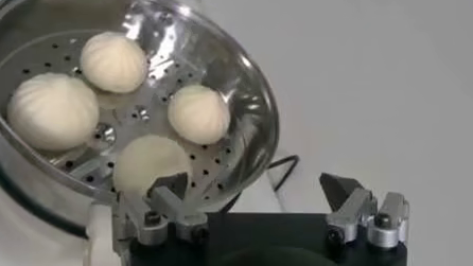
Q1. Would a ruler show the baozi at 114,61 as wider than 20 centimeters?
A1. no

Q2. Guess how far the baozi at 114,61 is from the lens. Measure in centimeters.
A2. 38.5 centimeters

